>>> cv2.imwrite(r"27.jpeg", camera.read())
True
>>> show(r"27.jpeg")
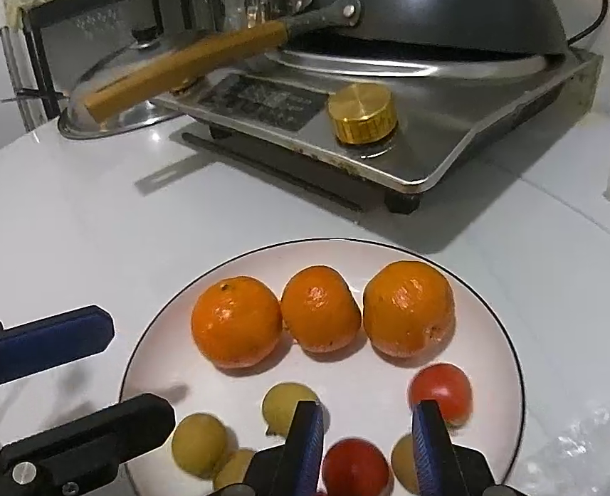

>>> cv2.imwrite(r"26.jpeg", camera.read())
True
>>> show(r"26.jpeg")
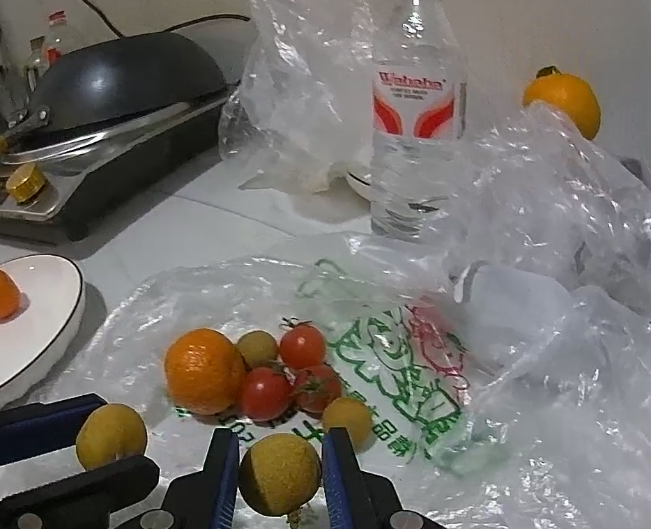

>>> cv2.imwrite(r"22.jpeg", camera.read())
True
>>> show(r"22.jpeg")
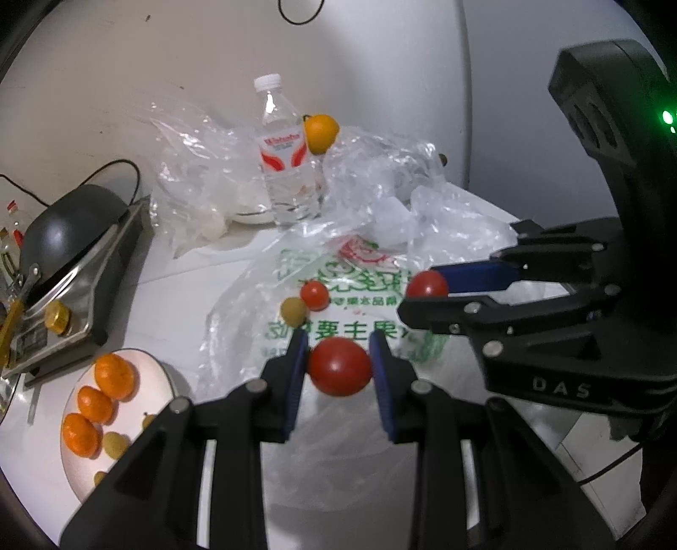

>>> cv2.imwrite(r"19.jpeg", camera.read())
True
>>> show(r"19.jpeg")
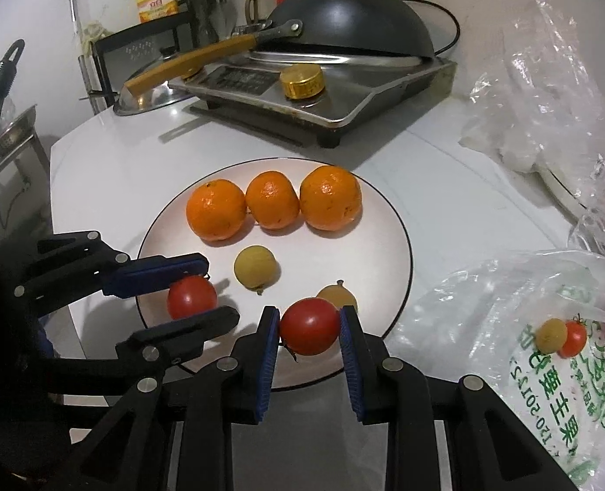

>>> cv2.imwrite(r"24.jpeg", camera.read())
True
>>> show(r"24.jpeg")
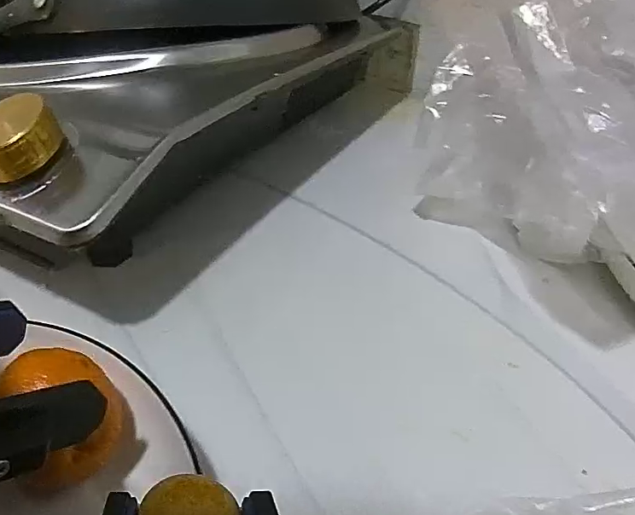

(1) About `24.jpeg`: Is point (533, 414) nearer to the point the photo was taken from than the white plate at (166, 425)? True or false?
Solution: False.
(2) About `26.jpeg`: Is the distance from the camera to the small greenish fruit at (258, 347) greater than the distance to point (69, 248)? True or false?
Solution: False.
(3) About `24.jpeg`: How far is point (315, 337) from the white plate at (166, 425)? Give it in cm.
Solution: It comes to 9.6 cm.
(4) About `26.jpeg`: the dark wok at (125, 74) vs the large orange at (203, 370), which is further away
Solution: That's the dark wok.
